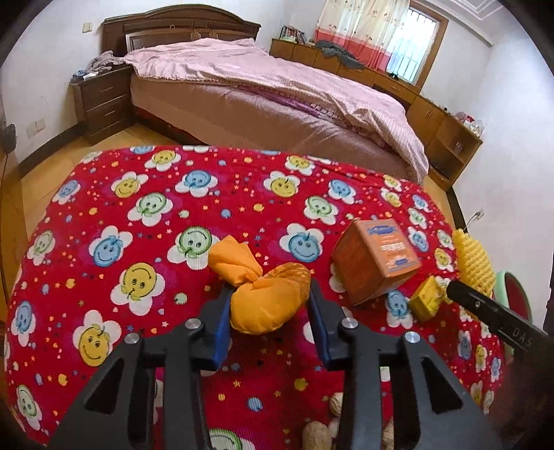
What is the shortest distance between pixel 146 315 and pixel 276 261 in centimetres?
10.2

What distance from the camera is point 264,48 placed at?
2.356 metres

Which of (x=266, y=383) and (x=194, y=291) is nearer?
(x=266, y=383)

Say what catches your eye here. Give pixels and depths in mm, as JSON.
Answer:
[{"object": "orange bag", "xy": [267, 298], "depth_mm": 97}, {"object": "small yellow carton", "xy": [426, 303], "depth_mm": 143}, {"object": "red blanket", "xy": [145, 263], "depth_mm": 134}, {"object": "box", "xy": [377, 259], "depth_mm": 124}]

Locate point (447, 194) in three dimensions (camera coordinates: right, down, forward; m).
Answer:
(1.975, -0.402, 1.821)

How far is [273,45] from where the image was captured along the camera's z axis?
7.997 ft

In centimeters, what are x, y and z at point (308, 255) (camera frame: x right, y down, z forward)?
(2.7, 2.2, 17.0)

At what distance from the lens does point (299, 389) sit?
0.101 meters

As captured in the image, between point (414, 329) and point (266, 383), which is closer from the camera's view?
point (266, 383)

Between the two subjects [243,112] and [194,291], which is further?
[243,112]

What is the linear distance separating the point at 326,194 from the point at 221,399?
0.698 ft

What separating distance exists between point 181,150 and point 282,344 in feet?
0.747

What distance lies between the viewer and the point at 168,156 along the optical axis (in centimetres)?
21.4

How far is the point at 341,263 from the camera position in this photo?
0.514 feet

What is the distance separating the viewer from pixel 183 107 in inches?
37.18

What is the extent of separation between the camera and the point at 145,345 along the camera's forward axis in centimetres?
6.1

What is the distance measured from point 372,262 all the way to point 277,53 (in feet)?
11.976

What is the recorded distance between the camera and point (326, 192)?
0.758ft
